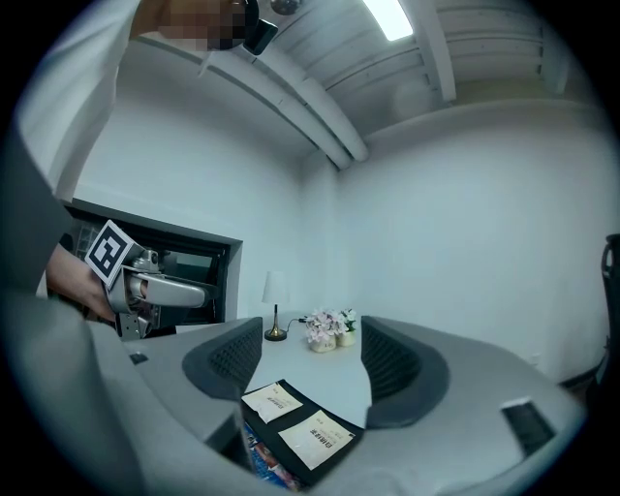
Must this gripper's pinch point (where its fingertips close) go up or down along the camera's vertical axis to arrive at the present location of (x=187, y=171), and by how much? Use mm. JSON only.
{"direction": "up", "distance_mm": 585}

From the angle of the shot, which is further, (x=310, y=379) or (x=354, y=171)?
(x=354, y=171)

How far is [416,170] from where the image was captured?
101.7cm

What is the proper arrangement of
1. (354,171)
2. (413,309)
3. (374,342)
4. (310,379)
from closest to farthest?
1. (374,342)
2. (310,379)
3. (413,309)
4. (354,171)

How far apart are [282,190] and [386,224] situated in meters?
1.075

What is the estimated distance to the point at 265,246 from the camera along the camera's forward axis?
1249 mm

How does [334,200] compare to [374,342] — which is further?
[334,200]

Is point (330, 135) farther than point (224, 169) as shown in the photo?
Yes

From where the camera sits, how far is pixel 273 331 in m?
0.743

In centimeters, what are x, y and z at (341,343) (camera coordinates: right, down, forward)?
(15.3, 49.1, 64.4)

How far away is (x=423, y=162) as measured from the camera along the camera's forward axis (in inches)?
38.13

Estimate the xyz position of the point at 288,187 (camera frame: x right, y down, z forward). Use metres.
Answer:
(-0.253, -0.650, 1.537)

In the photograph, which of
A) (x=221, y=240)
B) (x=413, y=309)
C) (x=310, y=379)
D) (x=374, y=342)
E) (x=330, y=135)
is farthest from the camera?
(x=330, y=135)

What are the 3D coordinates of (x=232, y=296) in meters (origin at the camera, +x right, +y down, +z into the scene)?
(-0.640, 0.413, 1.059)

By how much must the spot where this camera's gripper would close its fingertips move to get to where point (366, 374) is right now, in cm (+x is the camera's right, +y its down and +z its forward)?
(20.8, 41.3, 29.9)

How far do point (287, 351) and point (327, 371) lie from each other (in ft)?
0.769

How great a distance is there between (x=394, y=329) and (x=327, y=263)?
3.996 ft

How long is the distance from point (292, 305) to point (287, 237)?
0.681 m

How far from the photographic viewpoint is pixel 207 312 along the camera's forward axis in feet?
3.911

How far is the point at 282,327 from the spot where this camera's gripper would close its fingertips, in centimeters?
95.4

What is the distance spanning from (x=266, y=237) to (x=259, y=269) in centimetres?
29.2

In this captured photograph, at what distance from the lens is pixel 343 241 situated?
1.428m

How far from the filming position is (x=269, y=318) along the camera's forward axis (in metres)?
1.099

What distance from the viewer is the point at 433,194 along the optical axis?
0.914 m

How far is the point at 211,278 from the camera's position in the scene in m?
1.198

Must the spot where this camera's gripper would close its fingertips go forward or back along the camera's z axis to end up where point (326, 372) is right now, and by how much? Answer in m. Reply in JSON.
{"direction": "forward", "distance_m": 0.327}

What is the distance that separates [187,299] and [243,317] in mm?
1053
